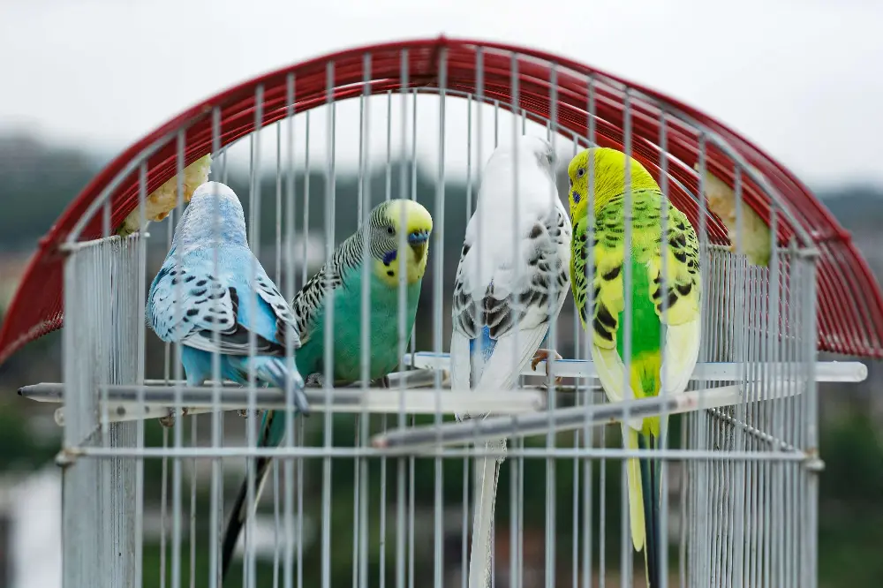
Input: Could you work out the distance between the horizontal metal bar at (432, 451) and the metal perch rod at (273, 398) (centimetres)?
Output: 6.7 cm
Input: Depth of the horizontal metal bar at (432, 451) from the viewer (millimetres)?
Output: 486 mm
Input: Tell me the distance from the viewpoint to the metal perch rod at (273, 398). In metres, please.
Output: 0.503 m
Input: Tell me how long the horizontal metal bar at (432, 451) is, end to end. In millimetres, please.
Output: 279 mm
